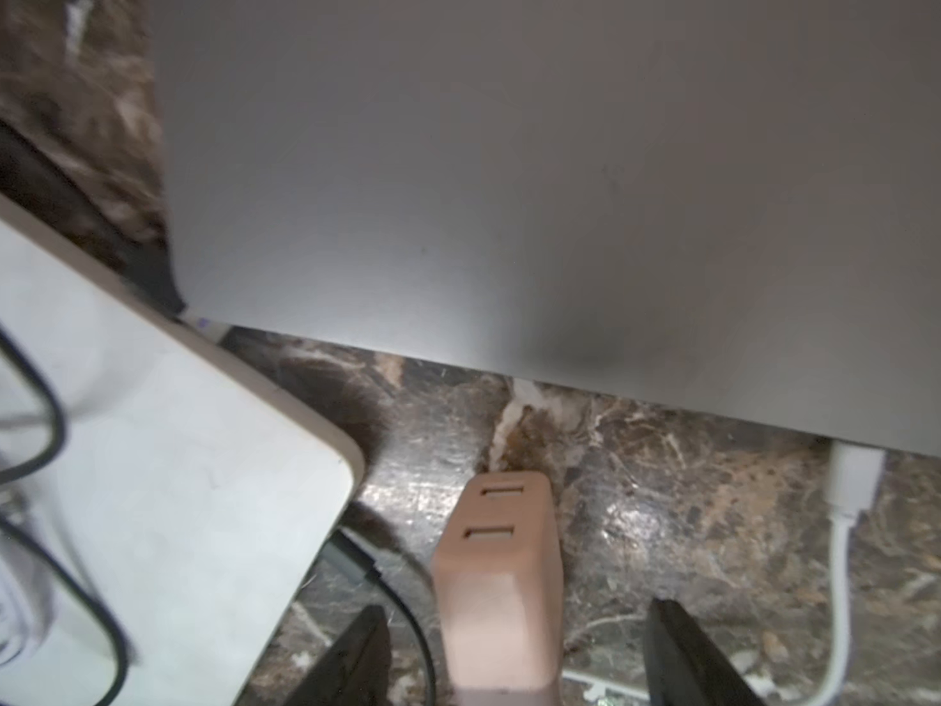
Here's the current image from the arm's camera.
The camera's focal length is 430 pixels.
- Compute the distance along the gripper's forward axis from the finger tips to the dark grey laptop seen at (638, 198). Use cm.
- 3.7cm
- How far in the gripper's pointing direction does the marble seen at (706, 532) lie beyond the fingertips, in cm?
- 3.4cm
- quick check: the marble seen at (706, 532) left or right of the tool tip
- right
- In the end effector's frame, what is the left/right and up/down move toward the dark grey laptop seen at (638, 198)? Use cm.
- right: 2.5cm, up: 7.9cm
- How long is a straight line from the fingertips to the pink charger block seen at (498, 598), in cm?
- 0.8cm
